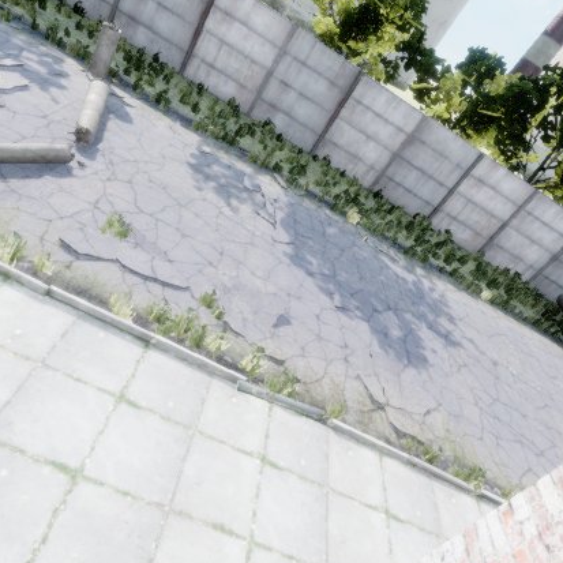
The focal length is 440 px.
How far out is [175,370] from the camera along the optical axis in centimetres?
628

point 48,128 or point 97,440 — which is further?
point 48,128

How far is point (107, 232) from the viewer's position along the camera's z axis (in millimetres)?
7490

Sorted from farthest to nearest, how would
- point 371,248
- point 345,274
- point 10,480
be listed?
point 371,248 > point 345,274 > point 10,480

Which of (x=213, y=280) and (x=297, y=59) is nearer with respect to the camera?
(x=213, y=280)

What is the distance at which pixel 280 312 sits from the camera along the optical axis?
27.1ft

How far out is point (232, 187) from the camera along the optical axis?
11.5 metres

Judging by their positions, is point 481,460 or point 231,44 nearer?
point 481,460

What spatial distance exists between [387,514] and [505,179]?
595 inches

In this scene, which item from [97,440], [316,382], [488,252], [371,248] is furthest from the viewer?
[488,252]

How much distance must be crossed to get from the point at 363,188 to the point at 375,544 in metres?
14.2

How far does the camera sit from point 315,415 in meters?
6.92

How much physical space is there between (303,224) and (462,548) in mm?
10092

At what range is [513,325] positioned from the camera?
1498 cm

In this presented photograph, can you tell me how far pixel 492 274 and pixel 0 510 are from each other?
17.1 metres

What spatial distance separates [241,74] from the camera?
16.0 meters

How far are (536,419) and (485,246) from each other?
9778 millimetres

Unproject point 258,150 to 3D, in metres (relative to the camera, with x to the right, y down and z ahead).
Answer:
(-0.69, -4.11, 13.32)

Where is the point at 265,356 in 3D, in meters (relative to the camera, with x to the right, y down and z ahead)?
(-0.25, 1.22, 7.41)

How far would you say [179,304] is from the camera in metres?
7.26

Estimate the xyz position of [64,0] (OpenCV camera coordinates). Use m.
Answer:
(-7.60, -9.94, 15.05)

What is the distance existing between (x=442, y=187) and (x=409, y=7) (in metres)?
9.65

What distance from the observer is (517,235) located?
60.2 ft
